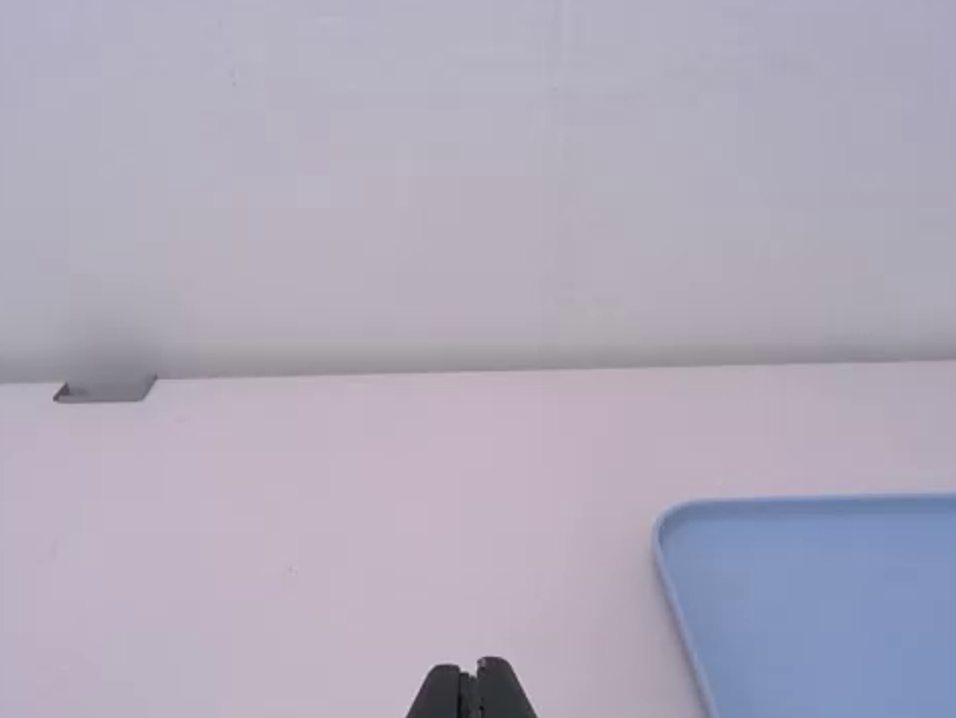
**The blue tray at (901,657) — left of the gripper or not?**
No.

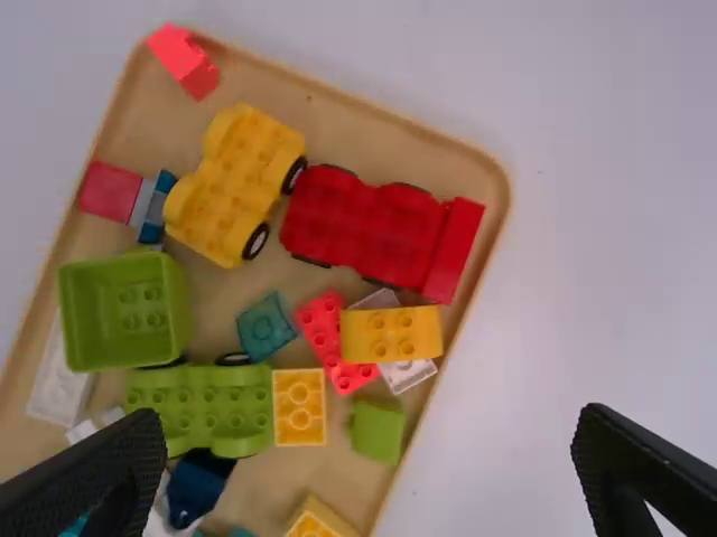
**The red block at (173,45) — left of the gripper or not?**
Yes.

